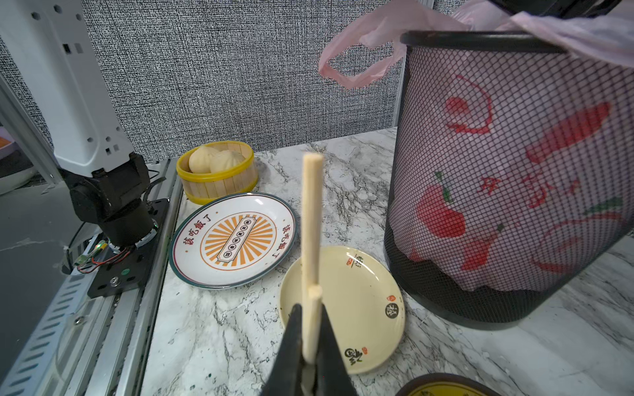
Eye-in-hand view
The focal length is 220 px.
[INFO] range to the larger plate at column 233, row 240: 37.9 cm
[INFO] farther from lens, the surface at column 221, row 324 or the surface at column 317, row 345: the surface at column 221, row 324
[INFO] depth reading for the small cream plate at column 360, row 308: 28.0 cm
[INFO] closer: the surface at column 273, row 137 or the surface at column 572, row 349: the surface at column 572, row 349
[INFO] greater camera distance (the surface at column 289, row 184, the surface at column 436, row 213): the surface at column 289, row 184
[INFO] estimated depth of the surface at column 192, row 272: 32.2 cm
